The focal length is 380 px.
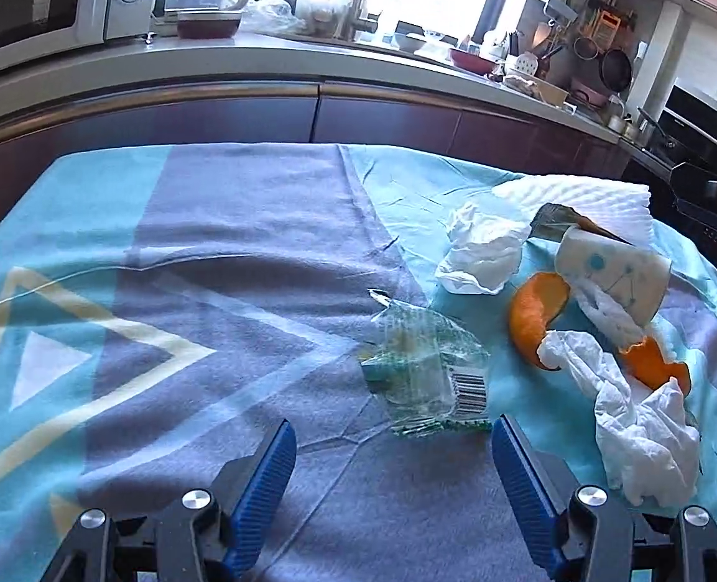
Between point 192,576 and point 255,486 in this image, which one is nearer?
point 192,576

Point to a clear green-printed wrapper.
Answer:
[427,376]

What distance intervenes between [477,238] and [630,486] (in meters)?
0.169

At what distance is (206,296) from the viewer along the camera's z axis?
18.1 cm

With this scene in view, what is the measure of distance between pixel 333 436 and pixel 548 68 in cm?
194.2

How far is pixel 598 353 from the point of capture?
0.173 metres

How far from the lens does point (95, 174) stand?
0.838 feet

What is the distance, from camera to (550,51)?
1311 millimetres

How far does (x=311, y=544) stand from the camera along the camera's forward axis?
0.104 m

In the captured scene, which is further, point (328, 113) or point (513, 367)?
point (328, 113)

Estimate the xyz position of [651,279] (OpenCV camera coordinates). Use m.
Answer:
(0.188, -0.012, 0.195)

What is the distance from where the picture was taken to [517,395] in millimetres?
173

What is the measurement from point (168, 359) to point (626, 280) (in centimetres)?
26.3

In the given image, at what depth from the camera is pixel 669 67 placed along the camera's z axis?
4.052 ft

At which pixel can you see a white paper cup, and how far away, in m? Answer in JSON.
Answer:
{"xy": [614, 276], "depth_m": 0.208}

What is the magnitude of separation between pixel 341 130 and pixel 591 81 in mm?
1743

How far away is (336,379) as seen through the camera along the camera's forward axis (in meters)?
0.160

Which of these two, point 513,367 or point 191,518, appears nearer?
point 191,518

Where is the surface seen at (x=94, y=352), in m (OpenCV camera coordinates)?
(-0.119, 0.024, 0.140)
